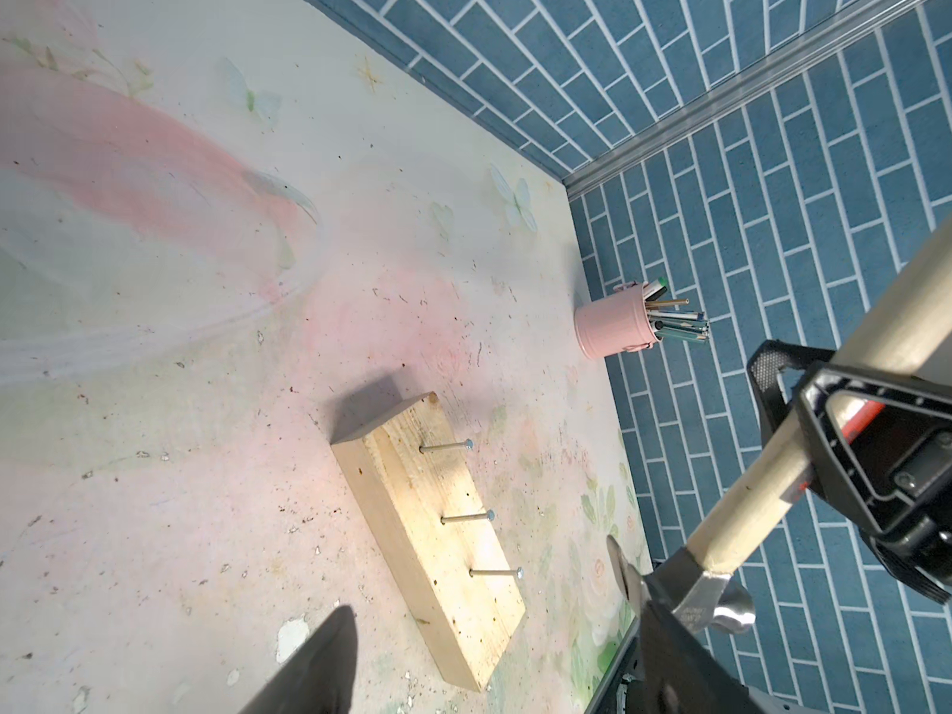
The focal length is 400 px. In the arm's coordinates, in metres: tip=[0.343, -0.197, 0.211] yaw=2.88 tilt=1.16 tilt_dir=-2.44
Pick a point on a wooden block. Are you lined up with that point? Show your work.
Wooden block: at (410, 487)
Where the gripper would land, going straight down: (193, 583)
Gap right in the image ≈ 0.105 m
Gap up in the image ≈ 0.054 m
Image right, in the arm's axes = (cos(yaw), sin(yaw)) = (cos(2.88), sin(2.88)) = (-0.966, 0.259)
Image up, in the arm's axes = (-sin(yaw), cos(yaw)) = (-0.259, -0.966)
Move = gap right * image right + gap up * image up = 0.105 * (-0.966, 0.259) + 0.054 * (-0.259, -0.966) = (-0.115, -0.025) m
Target = tip + move = (0.343, -0.197) + (-0.115, -0.025) = (0.228, -0.222) m
Distance to move = sqrt((-0.115)^2 + (-0.025)^2) = 0.118 m
Lined up (within 0.02 m)? 0.118 >= 0.02, so no
